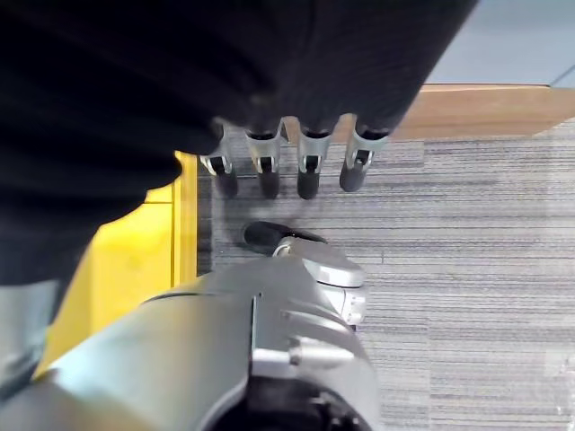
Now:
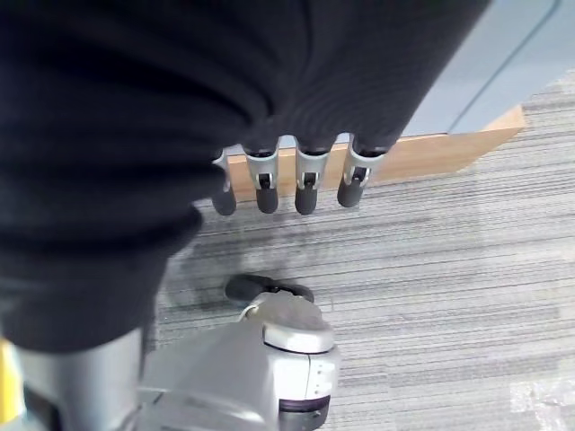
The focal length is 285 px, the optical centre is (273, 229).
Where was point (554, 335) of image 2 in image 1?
out of view
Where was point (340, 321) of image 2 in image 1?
[388, 273]
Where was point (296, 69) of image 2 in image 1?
on the gripper
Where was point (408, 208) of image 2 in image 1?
[475, 169]
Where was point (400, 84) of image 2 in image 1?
on the gripper
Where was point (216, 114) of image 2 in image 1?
on the gripper
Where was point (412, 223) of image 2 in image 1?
[478, 184]
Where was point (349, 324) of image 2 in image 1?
[397, 277]
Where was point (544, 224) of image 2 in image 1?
out of view
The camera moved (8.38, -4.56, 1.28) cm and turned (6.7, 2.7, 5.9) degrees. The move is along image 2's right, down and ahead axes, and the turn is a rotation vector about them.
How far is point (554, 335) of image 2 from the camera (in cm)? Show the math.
In image 1: out of view, so can't triangulate
Depth by eye ~ 53.5 cm
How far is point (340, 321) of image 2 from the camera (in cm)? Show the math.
In image 1: (388, 273)
Lens distortion: small
Corrected for the turn = (388, 273) rotated by (-6.7, -2.7, -5.9) degrees = (381, 295)
Disparity in x = 381 - 340 = 41 px
Pixels from centre = 381 - 273 = 108 px
Depth = (focal length * move right - pixels from centre * move ahead) / disparity = (285 * 8.38 - 108 * 1.28) / 41 = (2388.3 - 138.24) / 41 = 2250.06 / 41 = 54.9 cm
